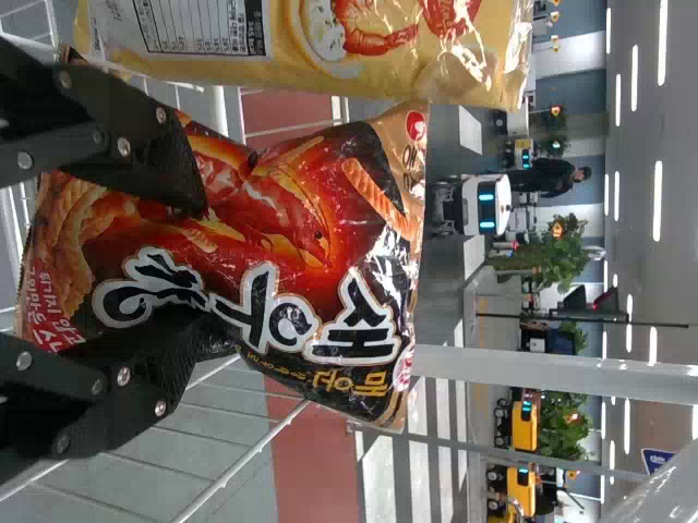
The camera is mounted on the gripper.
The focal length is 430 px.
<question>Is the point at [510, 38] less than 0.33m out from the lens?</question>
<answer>yes</answer>
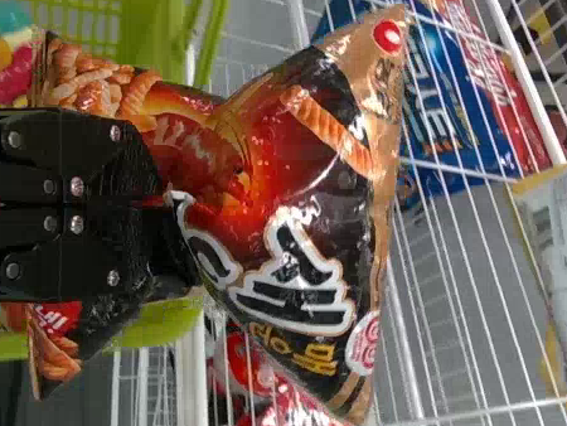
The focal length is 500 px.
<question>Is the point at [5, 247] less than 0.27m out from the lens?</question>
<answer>yes</answer>
